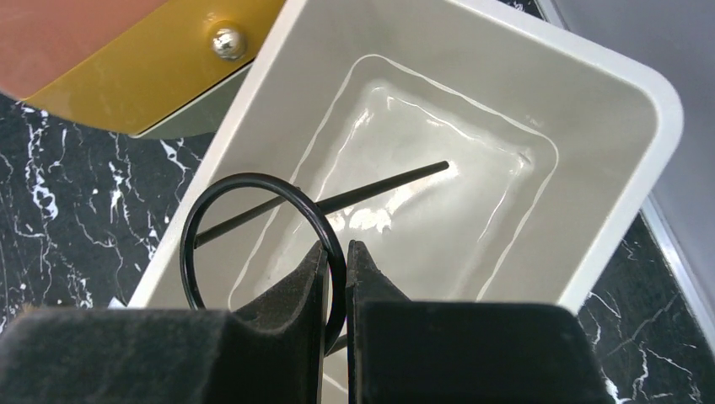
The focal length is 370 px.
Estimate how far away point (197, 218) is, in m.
0.15
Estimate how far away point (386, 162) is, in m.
0.33
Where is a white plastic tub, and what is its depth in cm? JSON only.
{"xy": [400, 84], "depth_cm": 31.9}
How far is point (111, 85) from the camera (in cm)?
21.8
